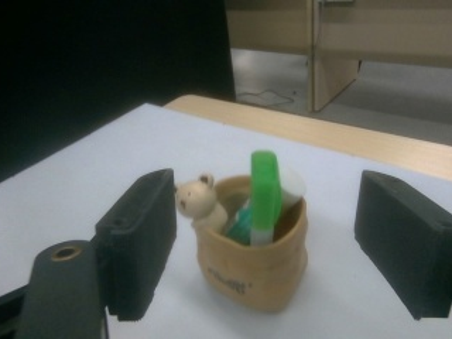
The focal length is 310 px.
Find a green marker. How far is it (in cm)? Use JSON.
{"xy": [266, 198], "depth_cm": 15.6}
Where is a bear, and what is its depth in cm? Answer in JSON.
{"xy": [198, 204], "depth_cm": 18.9}
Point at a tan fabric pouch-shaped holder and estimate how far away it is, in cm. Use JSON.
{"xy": [254, 273], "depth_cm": 19.3}
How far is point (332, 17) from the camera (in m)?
1.448
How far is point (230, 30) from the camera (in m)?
1.813
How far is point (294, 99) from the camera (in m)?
1.978
